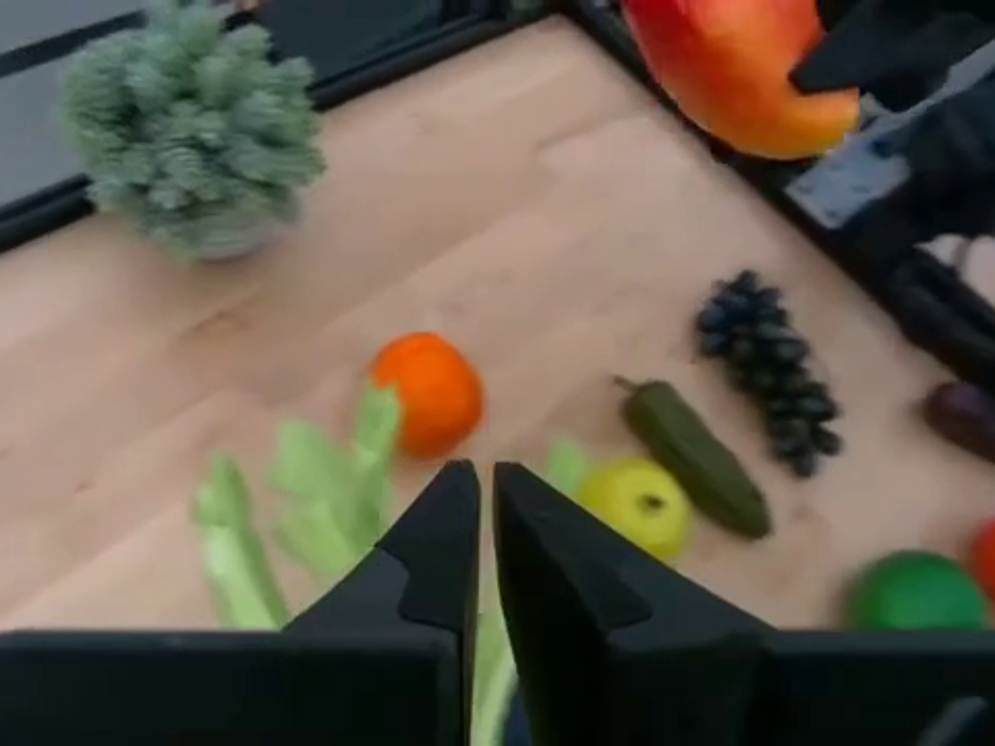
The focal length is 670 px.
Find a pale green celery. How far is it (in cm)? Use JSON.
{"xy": [253, 608], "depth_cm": 21.9}
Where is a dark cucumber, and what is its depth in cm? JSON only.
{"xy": [664, 421], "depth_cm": 44.6}
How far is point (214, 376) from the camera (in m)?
0.43
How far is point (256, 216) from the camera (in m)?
0.39
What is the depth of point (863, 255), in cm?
56.8
